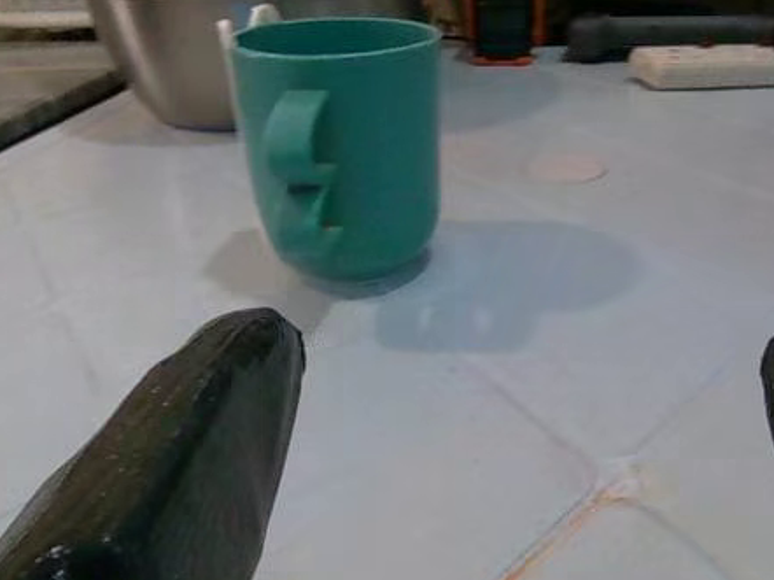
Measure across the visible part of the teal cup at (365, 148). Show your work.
Actual size ≈ 7.3 cm
Edges: (246, 148), (438, 148)
Size in pixels = 438 - 246 = 192 px
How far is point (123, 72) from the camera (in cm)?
50.7
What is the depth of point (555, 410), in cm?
22.9
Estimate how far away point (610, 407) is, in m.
0.23
